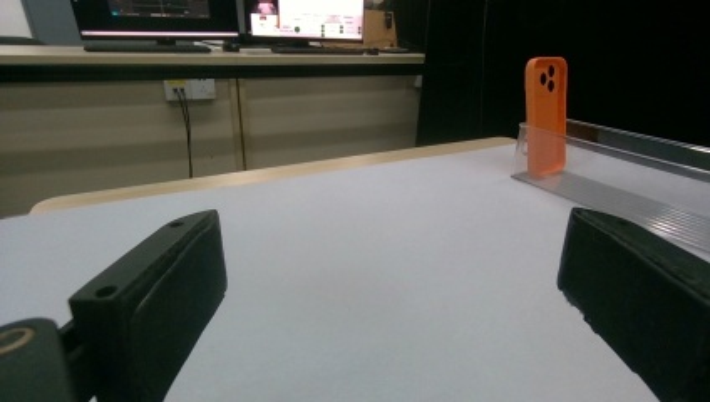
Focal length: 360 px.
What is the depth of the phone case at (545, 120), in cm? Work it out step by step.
Actual size ≈ 14.8 cm
Edges: (545, 57), (545, 175)
Size in the image = 175 - 57 = 118 px
Distance from the camera = focal length · actual size / size in the image = 360 · 14.8 / 118 = 45.2 cm
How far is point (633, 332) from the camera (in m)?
0.072
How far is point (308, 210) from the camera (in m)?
0.369
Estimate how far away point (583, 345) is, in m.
0.222
